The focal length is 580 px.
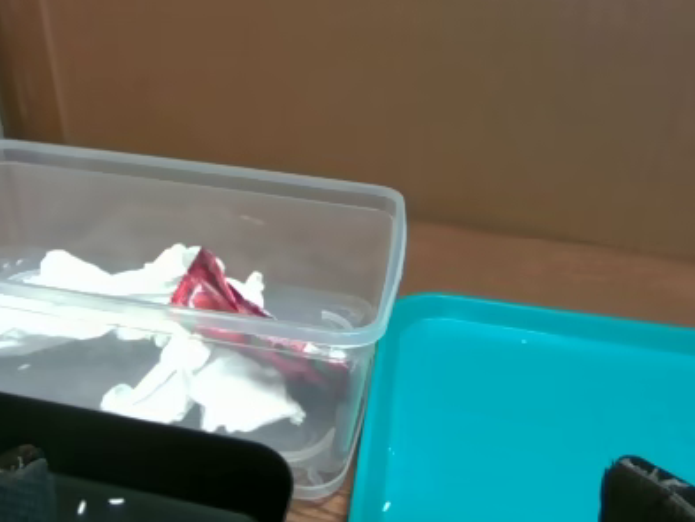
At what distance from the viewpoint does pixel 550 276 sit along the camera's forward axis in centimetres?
53.2

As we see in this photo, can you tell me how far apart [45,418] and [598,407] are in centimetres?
32.6

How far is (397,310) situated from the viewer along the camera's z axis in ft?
1.423

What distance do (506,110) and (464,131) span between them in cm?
4.4

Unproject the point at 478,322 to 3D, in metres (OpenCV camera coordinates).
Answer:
(0.101, 0.048, 0.447)

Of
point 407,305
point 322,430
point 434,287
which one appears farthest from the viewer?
point 434,287

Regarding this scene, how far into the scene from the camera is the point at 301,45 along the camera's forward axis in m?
0.573

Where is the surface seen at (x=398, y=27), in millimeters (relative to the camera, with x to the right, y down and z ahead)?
(48, -218, 544)

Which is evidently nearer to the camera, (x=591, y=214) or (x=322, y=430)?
(x=322, y=430)

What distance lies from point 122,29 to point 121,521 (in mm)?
524

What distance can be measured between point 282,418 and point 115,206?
21.3cm

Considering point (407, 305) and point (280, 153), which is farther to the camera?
point (280, 153)

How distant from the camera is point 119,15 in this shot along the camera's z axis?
1.983ft

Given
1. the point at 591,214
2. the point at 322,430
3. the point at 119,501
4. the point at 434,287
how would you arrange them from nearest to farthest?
the point at 119,501
the point at 322,430
the point at 434,287
the point at 591,214

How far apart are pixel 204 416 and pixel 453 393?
15.9 cm

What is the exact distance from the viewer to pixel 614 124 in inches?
21.31

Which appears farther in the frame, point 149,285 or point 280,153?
point 280,153

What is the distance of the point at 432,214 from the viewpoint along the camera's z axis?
62.4 centimetres

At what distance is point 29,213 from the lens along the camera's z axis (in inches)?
17.00

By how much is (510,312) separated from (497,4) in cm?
27.6

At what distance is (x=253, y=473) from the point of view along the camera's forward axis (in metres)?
0.267

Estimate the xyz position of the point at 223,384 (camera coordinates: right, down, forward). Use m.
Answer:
(-0.068, 0.068, 0.313)

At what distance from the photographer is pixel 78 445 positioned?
27.8cm
